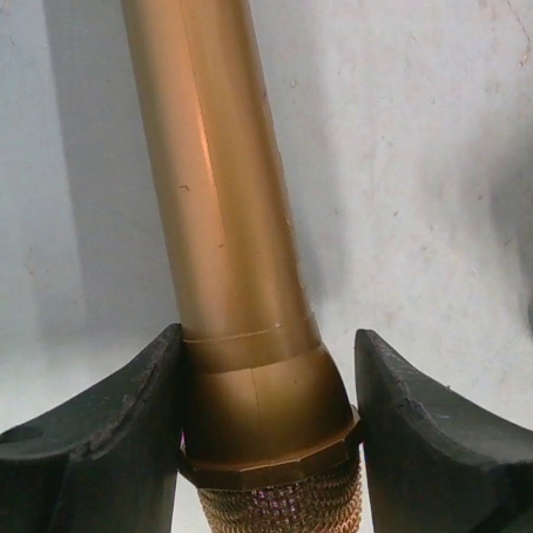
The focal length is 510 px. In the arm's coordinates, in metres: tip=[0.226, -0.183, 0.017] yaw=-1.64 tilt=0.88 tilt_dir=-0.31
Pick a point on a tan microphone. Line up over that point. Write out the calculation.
Tan microphone: pixel (270, 418)
Spot straight below the gripper: (280, 342)
Gap right in the image ≈ -0.010 m
Gap up in the image ≈ -0.014 m
Image right, in the arm's axes = (cos(yaw), sin(yaw)) = (cos(-1.64), sin(-1.64)) = (-0.069, -0.998)
Image up, in the arm's axes = (-sin(yaw), cos(yaw)) = (0.998, -0.069)
Move = gap right · image right + gap up · image up = -0.010 · (-0.069, -0.998) + (-0.014) · (0.998, -0.069) = (-0.013, 0.011) m
Target = tip + move = (0.226, -0.183) + (-0.013, 0.011) = (0.213, -0.172) m
Distance to move = √((-0.013)² + 0.011²) = 0.017 m
Lined up before moving (within 0.02 m)? 0.017 < 0.02, so yes
